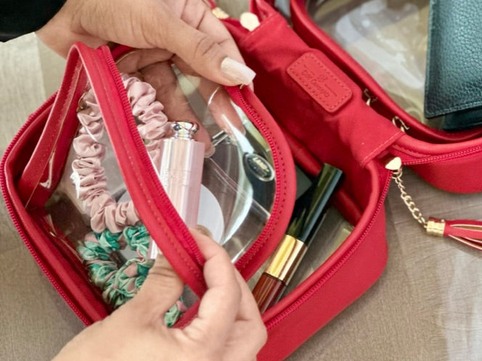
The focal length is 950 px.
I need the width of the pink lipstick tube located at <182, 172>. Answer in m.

0.020 m.

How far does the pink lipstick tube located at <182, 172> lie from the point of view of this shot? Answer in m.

0.457 m.

